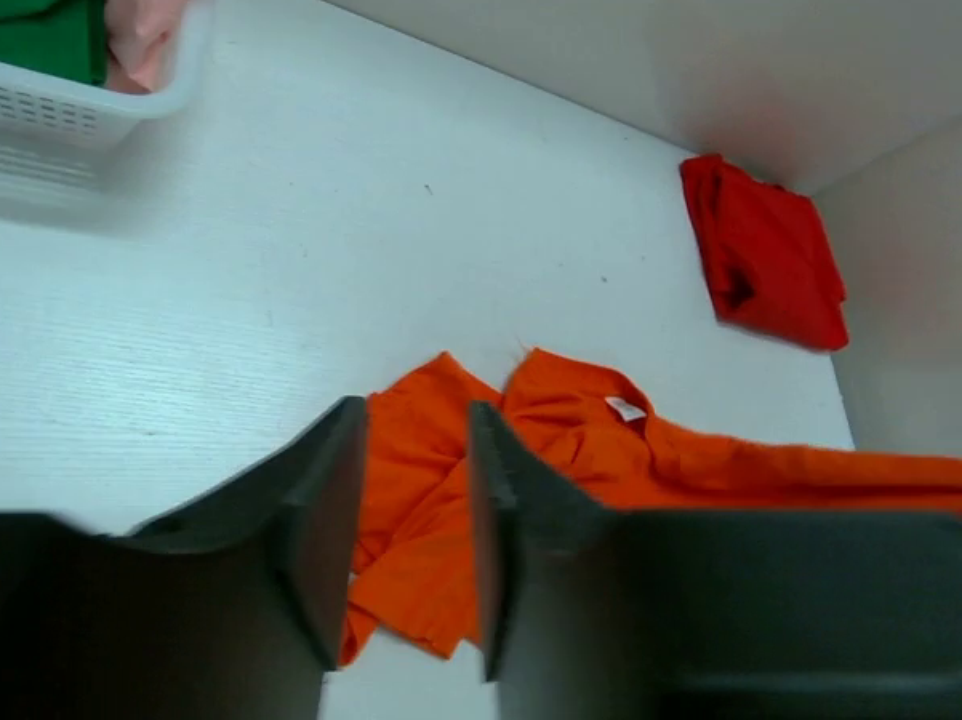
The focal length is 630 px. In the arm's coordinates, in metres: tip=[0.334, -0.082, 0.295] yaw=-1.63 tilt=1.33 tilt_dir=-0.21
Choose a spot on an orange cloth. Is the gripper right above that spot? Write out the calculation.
Orange cloth: at (412, 588)
Going straight down, the gripper lands at: (187, 529)
Gap right in the picture ≈ 0.148 m
Gap up in the picture ≈ -0.030 m
Picture right, in the arm's axes = (cos(yaw), sin(yaw)) = (cos(-1.63), sin(-1.63)) = (-0.059, -0.998)
Picture up, in the arm's axes = (-sin(yaw), cos(yaw)) = (0.998, -0.059)
Move = gap right × picture right + gap up × picture up = 0.148 × (-0.059, -0.998) + (-0.030) × (0.998, -0.059) = (-0.039, -0.146) m
Goal = tip + move = (0.334, -0.082) + (-0.039, -0.146) = (0.295, -0.228) m
Length of the move = √((-0.039)² + (-0.146)²) = 0.151 m
Lined up (within 0.02 m)? 0.151 ≥ 0.02, so no
